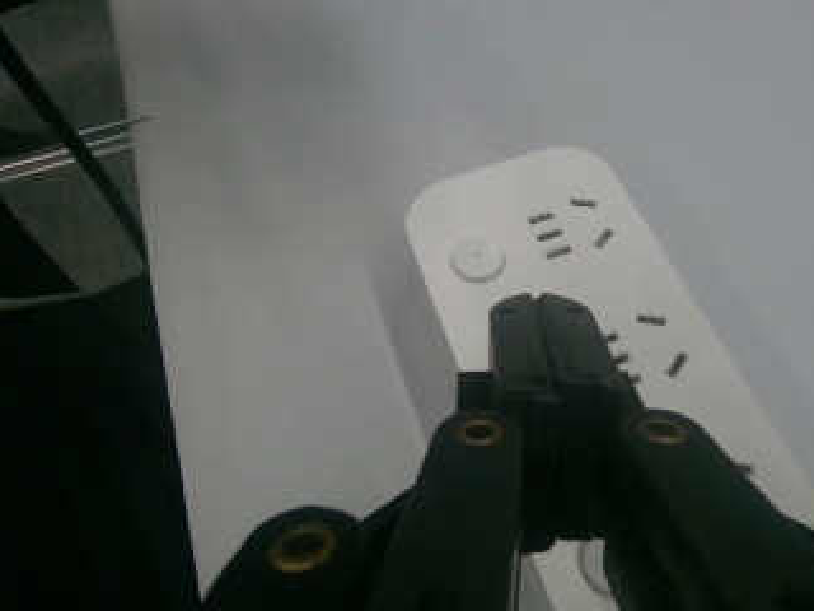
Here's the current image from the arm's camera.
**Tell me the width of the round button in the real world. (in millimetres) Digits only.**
15

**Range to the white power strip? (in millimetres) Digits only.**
165

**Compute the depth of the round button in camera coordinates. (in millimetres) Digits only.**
158

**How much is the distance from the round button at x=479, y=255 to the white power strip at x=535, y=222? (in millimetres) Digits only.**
21

